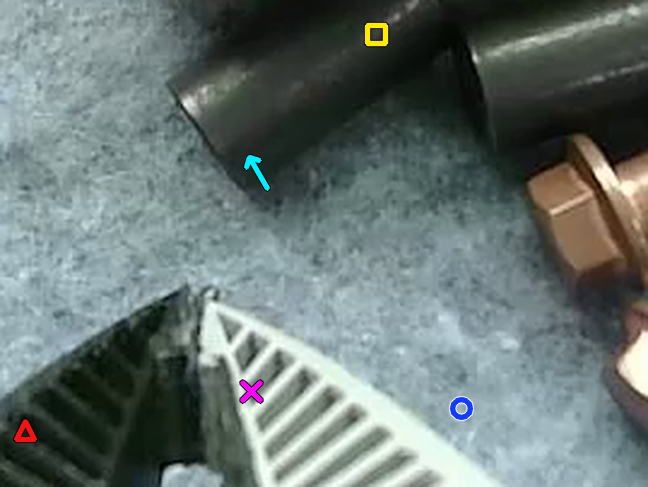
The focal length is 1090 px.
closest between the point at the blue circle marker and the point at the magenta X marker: The point at the magenta X marker
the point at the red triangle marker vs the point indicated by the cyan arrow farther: The point indicated by the cyan arrow
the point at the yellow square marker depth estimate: 13.2 centimetres
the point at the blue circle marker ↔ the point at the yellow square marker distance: 4.8 centimetres
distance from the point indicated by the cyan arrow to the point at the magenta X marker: 3.3 centimetres
